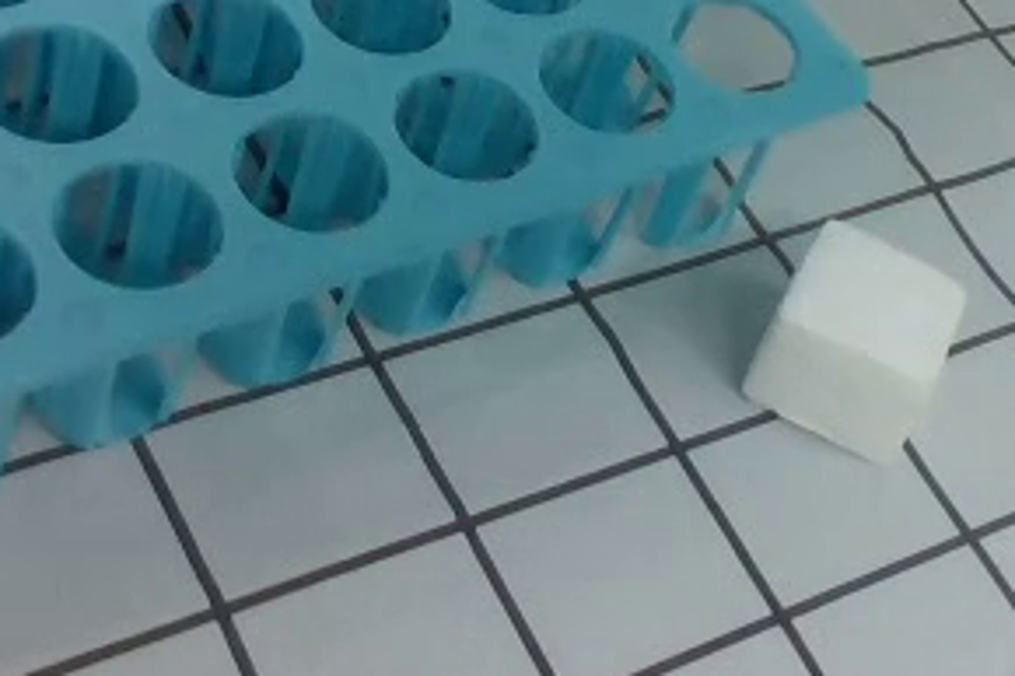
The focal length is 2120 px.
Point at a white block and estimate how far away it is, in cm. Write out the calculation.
Position in the image: (848, 362)
Opposite edges: (816, 430), (904, 254)
Apparent span = √((904 − 816)² + (430 − 254)²) = 197 px
Real span ≈ 4.1 cm
Distance from the camera = focal length × real span / apparent span = 2120 × 4.1 / 197 = 44.1 cm
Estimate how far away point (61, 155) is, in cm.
36.0
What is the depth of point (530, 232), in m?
0.431
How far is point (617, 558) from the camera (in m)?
0.405
